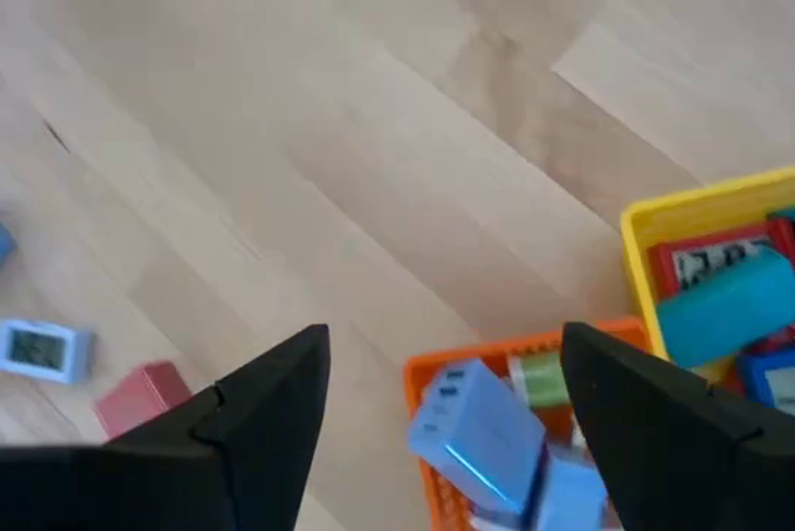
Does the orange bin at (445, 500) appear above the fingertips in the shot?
no
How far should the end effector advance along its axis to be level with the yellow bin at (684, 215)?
approximately 0.12 meters
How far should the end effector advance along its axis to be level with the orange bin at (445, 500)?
approximately 0.08 meters
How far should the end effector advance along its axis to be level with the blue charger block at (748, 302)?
approximately 0.10 meters
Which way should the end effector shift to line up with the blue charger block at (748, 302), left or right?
right
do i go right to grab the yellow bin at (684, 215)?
yes
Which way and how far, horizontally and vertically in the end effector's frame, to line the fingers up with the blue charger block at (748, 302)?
right: 0.15 meters / down: 0.04 meters
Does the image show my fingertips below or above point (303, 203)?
below
